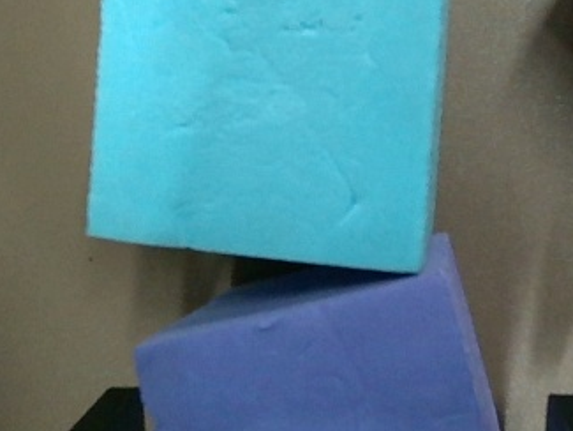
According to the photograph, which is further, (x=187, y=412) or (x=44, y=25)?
(x=44, y=25)

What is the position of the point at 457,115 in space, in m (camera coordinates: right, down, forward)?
(0.044, -0.025, 0.169)

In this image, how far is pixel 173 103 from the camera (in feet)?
0.410

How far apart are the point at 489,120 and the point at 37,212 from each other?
0.125 metres

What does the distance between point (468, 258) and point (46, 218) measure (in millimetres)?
115

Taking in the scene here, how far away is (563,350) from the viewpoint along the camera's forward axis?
0.551ft

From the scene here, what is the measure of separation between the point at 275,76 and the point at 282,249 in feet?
0.099

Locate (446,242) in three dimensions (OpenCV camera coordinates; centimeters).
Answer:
(3.9, 0.7, 16.4)

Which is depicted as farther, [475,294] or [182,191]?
[475,294]

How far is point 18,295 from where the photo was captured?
20.3cm

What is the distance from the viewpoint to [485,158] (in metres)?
0.168

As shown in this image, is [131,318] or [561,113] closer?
[561,113]

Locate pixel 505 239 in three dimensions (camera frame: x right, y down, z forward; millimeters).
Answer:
(56, 6, 169)

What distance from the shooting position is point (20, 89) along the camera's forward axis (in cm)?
19.8

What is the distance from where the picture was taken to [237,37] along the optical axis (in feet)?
0.397

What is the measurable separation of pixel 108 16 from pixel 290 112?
0.123ft

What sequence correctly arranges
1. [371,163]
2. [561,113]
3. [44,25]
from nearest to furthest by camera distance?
[371,163]
[561,113]
[44,25]

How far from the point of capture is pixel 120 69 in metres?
0.127

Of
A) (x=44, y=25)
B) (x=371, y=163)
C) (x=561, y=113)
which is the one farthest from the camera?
(x=44, y=25)

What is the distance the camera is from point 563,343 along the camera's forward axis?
16.8cm

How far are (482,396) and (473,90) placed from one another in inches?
3.01

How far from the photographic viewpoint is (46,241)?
0.200 metres
